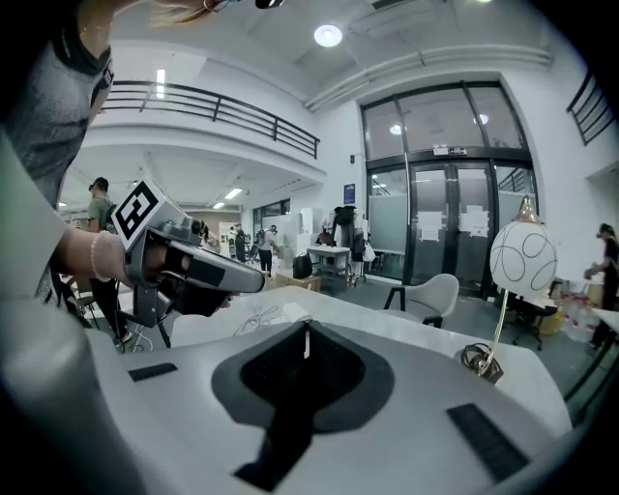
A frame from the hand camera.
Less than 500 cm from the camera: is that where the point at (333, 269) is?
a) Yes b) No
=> a
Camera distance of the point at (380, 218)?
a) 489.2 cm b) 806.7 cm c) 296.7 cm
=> c
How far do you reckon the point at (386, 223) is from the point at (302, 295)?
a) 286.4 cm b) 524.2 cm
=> a
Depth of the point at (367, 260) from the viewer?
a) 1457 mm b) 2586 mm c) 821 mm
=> b
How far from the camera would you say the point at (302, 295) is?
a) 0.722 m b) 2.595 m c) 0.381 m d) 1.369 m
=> a
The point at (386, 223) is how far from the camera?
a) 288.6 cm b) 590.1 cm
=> a
